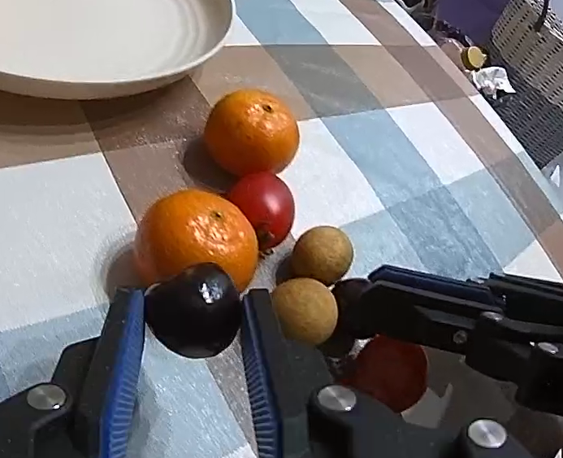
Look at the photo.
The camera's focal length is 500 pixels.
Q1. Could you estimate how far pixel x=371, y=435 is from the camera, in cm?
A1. Maybe 7.6 centimeters.

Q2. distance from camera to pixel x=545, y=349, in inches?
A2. Depth: 5.4 inches.

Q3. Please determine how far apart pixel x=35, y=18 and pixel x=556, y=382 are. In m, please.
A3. They're about 0.277 meters apart.

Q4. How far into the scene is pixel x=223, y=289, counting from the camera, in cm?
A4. Roughly 12.8 centimeters from the viewpoint.

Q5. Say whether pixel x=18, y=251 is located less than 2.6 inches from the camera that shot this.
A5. no

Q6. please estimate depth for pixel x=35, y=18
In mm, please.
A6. Close to 221 millimeters.

